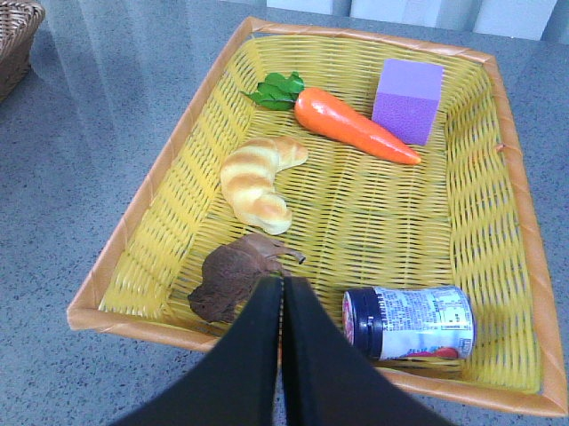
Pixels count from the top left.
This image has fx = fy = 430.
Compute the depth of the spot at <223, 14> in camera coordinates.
63.8 centimeters
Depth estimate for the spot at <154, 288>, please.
31.3 centimeters
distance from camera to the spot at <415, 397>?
30.1 centimeters
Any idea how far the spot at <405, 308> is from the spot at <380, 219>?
11.8 centimeters
